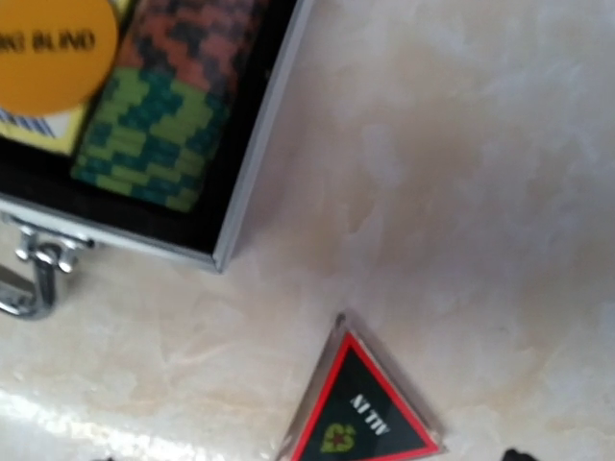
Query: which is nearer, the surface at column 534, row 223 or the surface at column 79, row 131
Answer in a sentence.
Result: The surface at column 79, row 131 is in front.
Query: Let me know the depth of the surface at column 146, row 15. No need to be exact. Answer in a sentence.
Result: It's roughly 13 cm from the lens.
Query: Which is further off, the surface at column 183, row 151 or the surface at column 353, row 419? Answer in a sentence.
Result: The surface at column 353, row 419 is the more distant one.
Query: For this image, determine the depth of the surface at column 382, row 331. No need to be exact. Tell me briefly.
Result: 18 cm or so.
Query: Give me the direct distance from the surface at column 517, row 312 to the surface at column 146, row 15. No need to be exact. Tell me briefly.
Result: Close to 17 cm.
